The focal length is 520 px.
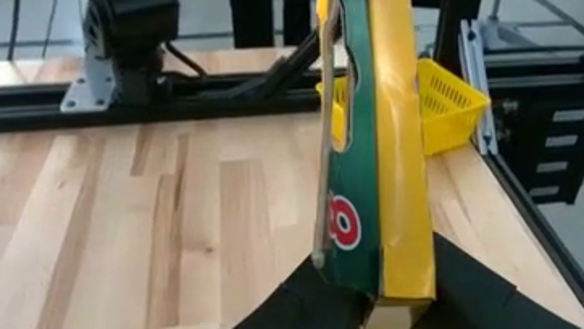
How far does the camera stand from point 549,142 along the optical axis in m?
0.67

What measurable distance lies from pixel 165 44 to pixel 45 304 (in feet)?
0.99

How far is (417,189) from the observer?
0.08 metres

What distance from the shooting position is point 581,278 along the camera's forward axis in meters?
0.41

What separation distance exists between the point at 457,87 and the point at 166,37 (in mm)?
317

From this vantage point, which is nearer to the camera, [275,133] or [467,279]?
[467,279]

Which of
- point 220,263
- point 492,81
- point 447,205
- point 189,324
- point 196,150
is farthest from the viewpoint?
point 492,81

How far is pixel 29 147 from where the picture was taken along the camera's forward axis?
1.867ft

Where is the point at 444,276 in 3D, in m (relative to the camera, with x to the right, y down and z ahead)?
(0.024, 0.017, 0.080)

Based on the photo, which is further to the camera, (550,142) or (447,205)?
(550,142)

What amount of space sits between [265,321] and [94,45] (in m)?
0.55

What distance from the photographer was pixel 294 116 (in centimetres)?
61.2

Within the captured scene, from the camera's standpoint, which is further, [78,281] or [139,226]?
[139,226]

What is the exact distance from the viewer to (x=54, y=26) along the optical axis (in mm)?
2985

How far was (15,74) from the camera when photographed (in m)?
0.68

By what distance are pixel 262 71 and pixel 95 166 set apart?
23.7cm

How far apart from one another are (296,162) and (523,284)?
248mm

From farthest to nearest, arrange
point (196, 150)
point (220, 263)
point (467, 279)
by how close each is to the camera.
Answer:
point (196, 150) > point (220, 263) > point (467, 279)

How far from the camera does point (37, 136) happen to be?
0.59 m

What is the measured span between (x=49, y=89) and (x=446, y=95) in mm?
461

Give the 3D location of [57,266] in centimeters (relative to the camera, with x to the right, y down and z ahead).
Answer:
(-18.8, 8.2, 43.6)

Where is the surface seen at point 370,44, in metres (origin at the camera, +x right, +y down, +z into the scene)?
(0.014, -0.022, 0.094)

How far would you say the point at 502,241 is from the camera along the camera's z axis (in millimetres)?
443
